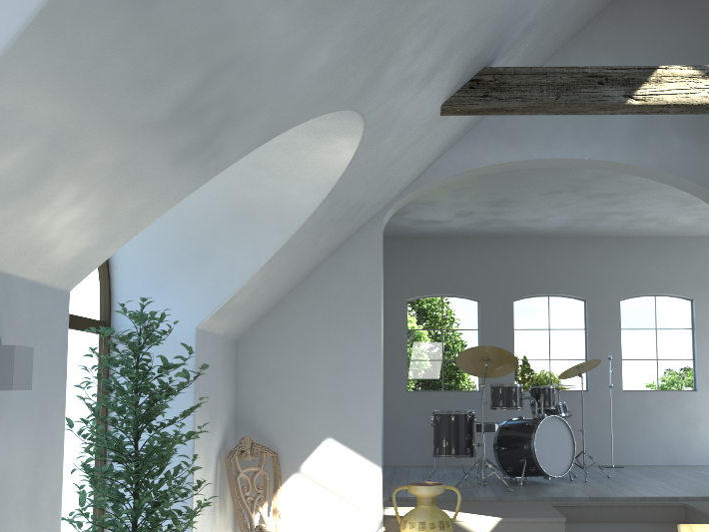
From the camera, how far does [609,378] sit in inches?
427

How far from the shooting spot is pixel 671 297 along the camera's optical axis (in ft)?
37.1

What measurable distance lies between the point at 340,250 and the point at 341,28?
326 cm

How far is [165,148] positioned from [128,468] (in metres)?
1.89

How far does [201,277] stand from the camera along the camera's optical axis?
5.15 meters

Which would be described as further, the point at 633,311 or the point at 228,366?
the point at 633,311

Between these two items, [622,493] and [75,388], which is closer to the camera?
[75,388]

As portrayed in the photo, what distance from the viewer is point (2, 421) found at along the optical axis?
2755mm

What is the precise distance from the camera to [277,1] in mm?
2658

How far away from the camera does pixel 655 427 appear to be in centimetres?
1099

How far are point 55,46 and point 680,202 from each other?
8325mm

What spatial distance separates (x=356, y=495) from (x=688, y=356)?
667cm

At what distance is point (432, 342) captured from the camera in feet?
37.5

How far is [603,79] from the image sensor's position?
5.11 meters

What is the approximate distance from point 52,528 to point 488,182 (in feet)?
20.1

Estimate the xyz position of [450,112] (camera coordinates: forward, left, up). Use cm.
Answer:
(528, -58, 91)

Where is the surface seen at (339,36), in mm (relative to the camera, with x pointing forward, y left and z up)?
(3214, 54, 823)

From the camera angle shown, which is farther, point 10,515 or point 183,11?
point 10,515

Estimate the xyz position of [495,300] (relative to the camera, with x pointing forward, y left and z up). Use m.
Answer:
(11.36, -1.83, -0.45)

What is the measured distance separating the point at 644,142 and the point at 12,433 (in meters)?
4.91

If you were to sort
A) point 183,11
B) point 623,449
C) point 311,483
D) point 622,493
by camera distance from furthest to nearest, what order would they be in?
point 623,449, point 622,493, point 311,483, point 183,11

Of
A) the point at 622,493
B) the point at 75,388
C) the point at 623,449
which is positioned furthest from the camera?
the point at 623,449

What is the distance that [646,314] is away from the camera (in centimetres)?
1130
